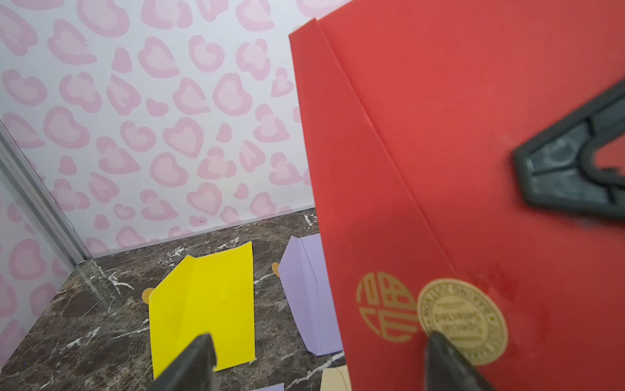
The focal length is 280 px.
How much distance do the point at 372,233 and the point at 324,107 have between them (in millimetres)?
50

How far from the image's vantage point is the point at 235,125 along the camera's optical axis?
540mm

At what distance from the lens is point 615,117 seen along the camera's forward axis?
0.068 meters

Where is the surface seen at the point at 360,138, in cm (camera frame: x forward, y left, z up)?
(10.6, -1.8, 2.0)

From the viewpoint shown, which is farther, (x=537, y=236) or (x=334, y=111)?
(x=334, y=111)

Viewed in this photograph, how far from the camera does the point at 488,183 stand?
8.6 centimetres

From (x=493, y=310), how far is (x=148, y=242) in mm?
690

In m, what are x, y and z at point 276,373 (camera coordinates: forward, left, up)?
(0.356, 0.045, -0.205)

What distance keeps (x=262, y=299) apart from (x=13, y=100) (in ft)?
1.669

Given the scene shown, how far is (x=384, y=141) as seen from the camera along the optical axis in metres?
0.102

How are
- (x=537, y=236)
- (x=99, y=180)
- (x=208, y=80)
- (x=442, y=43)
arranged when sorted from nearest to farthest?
(x=537, y=236), (x=442, y=43), (x=208, y=80), (x=99, y=180)

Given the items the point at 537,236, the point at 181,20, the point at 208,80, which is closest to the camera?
the point at 537,236

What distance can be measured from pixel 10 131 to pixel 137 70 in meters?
0.243

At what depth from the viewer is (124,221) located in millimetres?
601

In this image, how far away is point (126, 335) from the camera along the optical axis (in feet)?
1.413

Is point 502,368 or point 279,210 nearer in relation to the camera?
point 502,368

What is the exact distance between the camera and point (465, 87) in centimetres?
9.2

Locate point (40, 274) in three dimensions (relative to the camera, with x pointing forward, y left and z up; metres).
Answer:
(0.541, 0.510, -0.138)

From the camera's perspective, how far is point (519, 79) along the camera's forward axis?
3.35 inches

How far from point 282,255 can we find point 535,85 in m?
0.469

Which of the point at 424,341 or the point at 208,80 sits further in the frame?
the point at 208,80

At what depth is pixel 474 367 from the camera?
8.1 centimetres

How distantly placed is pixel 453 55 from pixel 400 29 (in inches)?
0.84
